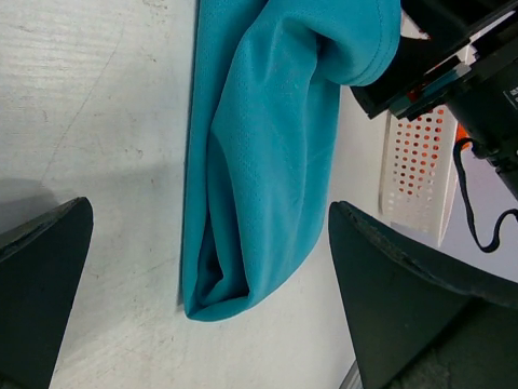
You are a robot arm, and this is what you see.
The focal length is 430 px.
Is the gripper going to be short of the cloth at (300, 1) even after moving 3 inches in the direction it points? Yes
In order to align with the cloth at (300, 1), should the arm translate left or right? The cloth at (300, 1)? right.
